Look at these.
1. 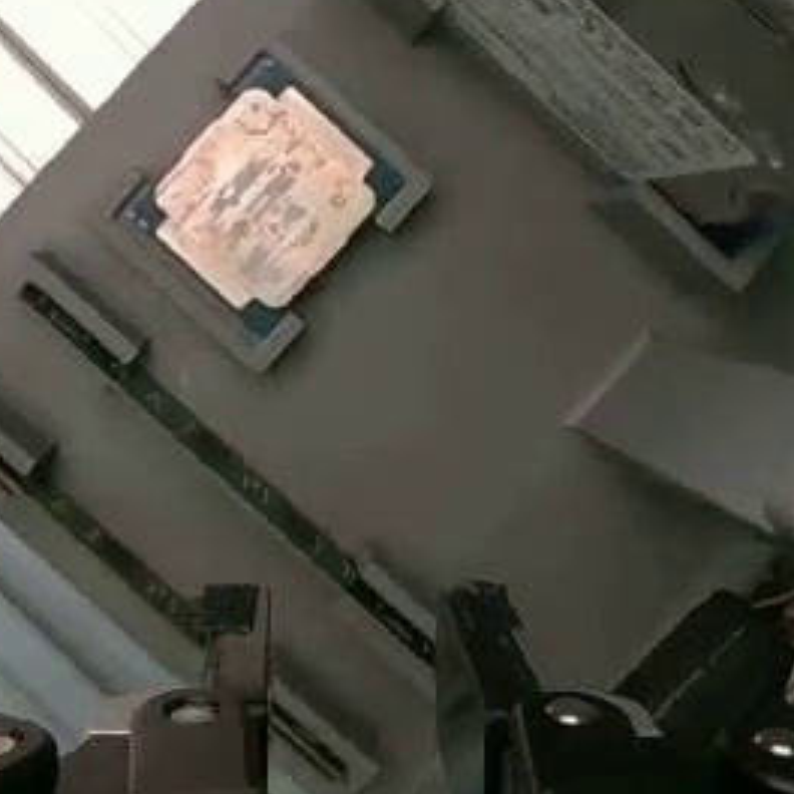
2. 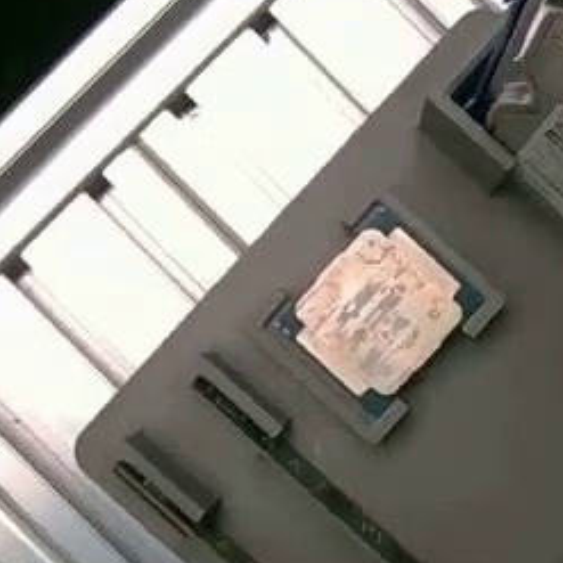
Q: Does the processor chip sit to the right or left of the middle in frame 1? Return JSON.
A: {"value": "left"}
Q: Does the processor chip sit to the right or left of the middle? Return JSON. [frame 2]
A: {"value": "right"}
